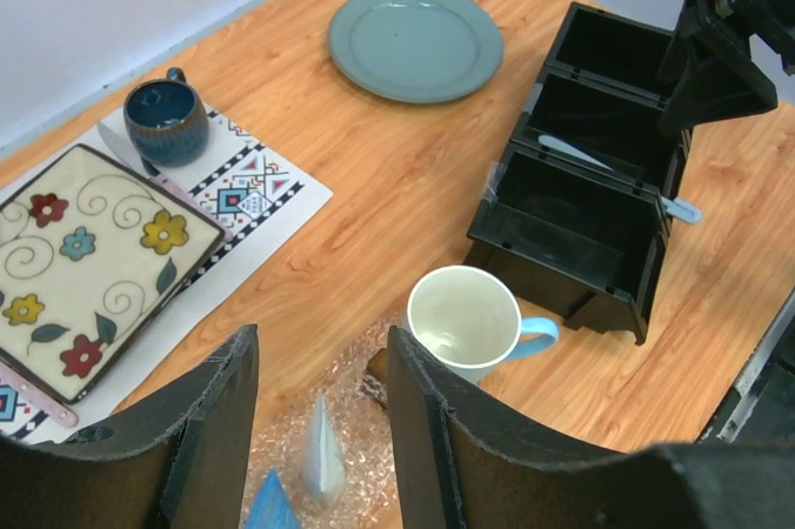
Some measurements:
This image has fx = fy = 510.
The fingertips would draw level with the tray at (x=373, y=395) after a forward move of 3.6 in.
Measured from the fingertips, the blue tube at (x=268, y=520) is 7.1 in away.
In this image, the tray at (x=373, y=395) sits on the gripper's right.
